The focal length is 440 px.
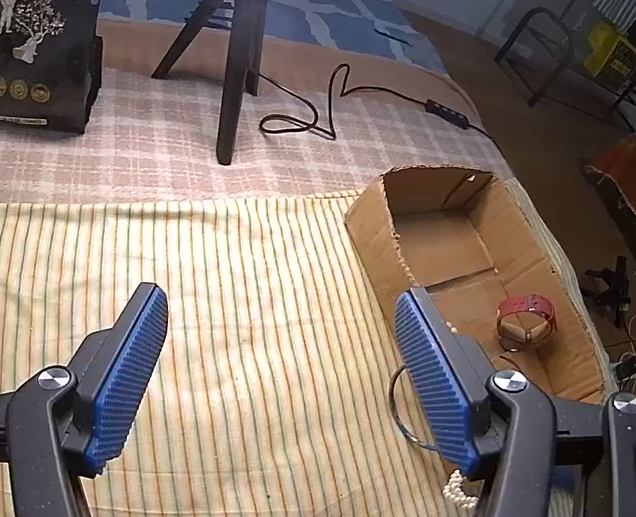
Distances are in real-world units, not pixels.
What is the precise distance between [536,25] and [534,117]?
58.7 centimetres

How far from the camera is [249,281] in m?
0.319

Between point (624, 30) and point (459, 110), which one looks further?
point (624, 30)

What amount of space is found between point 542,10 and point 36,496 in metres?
2.129

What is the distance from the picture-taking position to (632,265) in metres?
1.363

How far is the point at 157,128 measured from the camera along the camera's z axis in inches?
14.11

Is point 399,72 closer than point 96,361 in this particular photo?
No

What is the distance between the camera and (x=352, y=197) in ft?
1.347

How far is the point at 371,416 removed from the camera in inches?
11.88

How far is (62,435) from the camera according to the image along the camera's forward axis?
6.7cm

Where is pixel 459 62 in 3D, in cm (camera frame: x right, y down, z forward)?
(60.8, -78.4, 161.9)

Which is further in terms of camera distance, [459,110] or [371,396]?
[459,110]

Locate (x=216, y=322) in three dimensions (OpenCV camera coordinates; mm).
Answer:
(-68, 45, 292)

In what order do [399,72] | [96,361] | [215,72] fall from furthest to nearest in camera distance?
[399,72] → [215,72] → [96,361]

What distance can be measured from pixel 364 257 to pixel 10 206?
27.9 cm

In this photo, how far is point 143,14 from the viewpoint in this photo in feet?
1.511

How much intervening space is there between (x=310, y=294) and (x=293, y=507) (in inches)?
6.24

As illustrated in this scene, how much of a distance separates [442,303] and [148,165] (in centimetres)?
27.8

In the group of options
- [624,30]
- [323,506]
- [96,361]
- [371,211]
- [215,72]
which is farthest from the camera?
[624,30]

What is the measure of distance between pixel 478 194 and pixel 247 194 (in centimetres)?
24.3

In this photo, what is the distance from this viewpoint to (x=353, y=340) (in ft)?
1.076

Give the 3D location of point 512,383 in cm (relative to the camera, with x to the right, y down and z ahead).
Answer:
(4.0, 2.7, 8.3)

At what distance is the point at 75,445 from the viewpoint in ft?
0.218
